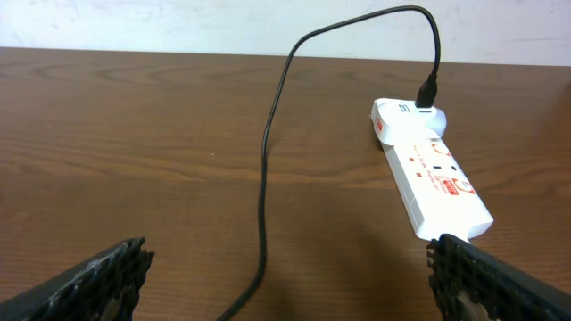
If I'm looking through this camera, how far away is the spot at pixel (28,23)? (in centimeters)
About 55.0cm

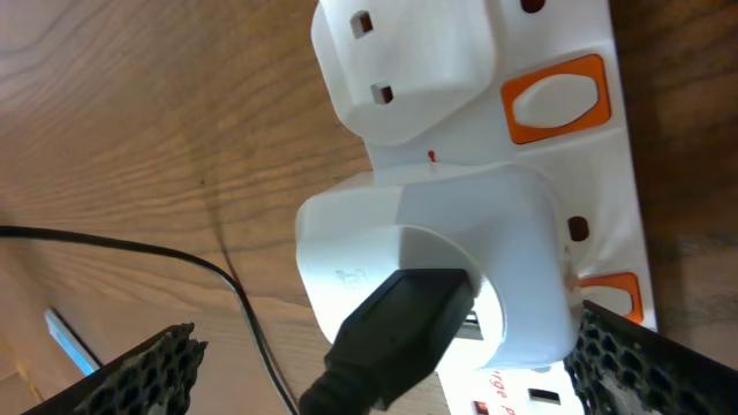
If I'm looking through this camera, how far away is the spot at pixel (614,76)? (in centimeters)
About 8.1cm

